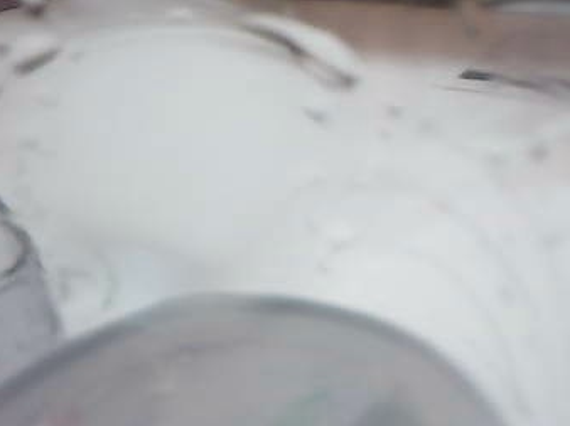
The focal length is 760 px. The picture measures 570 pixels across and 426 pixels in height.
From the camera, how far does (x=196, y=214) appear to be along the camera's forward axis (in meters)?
0.381

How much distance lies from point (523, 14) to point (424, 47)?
0.091m

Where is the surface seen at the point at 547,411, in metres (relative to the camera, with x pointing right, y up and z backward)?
(0.080, -0.061, -0.228)

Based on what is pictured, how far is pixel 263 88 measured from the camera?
51.2 cm

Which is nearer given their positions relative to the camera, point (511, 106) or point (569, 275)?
point (569, 275)

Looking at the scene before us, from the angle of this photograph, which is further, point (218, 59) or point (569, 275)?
point (218, 59)

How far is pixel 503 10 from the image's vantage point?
57.8cm

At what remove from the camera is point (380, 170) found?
382 mm

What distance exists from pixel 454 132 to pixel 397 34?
186 millimetres

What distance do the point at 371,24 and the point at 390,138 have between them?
216mm

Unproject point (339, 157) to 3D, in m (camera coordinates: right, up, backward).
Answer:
(0.029, 0.029, -0.404)

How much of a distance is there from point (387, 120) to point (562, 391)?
23.0 cm

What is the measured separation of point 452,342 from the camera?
0.866ft

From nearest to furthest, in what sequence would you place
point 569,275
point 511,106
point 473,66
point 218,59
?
point 569,275 → point 511,106 → point 473,66 → point 218,59

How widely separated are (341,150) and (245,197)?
6.2 centimetres

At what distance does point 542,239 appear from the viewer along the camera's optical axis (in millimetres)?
308

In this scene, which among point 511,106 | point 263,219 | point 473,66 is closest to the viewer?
point 263,219

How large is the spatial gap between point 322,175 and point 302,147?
0.038 metres

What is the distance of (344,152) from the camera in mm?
408

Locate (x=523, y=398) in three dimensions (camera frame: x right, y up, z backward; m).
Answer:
(0.075, -0.059, -0.235)

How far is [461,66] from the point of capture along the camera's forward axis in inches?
19.41

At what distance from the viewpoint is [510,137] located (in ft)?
1.288

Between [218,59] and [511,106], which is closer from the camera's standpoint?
[511,106]
